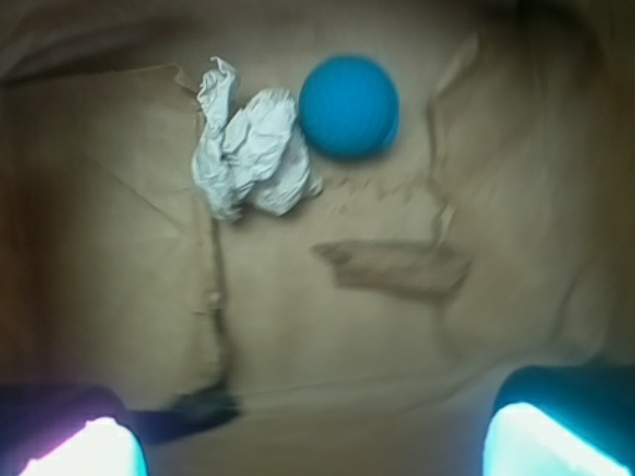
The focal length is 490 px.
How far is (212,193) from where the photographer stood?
0.585 ft

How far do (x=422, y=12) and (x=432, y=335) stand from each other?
14.6cm

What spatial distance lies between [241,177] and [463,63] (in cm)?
10.4

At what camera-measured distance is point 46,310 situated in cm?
21.6

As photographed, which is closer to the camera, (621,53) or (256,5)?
(621,53)

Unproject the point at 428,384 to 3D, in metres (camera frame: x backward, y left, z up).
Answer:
(-0.226, -0.052, -0.068)

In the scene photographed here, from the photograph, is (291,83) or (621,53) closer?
(621,53)

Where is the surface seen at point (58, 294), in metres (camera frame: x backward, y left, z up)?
(-0.215, 0.120, -0.026)

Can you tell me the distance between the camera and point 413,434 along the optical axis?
21.7 cm

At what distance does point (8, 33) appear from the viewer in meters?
0.17

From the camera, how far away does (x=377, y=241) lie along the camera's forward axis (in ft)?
0.74

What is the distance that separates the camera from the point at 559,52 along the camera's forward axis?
209 mm

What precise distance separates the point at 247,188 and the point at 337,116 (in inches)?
1.72

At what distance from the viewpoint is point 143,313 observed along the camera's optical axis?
0.710 ft

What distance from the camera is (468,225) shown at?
22.5 centimetres

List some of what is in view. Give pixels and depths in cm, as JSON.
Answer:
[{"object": "blue ball", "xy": [349, 106], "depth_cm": 18.3}, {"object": "wood chip", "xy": [394, 266], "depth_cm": 20.7}, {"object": "white paper wad", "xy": [244, 156], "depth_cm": 17.3}]

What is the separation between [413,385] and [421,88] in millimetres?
136

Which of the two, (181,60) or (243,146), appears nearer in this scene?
(243,146)
